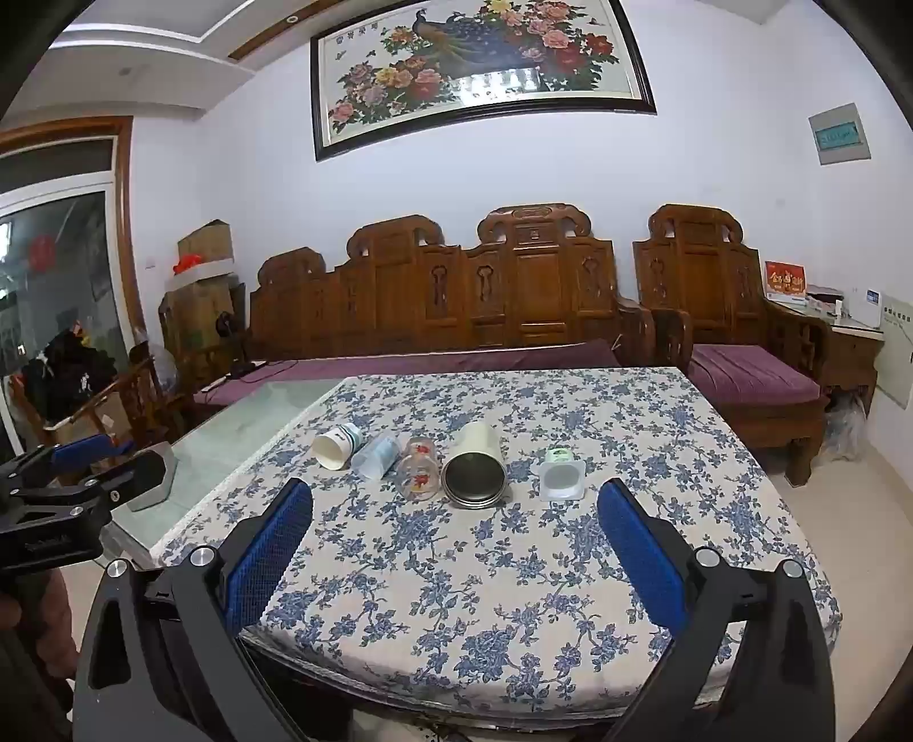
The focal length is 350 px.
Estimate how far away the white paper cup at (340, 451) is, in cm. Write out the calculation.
Real size ≈ 7.2 cm
Edge pixels: (329, 430), (348, 466)
Size in the image = √((348 - 329)² + (466 - 430)²) = 41 px
Distance from the camera = focal length · real size / size in the image = 350 · 7.2 / 41 = 61.5 cm
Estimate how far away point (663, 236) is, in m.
1.300
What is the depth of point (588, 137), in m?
1.256
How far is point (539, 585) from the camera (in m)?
0.332
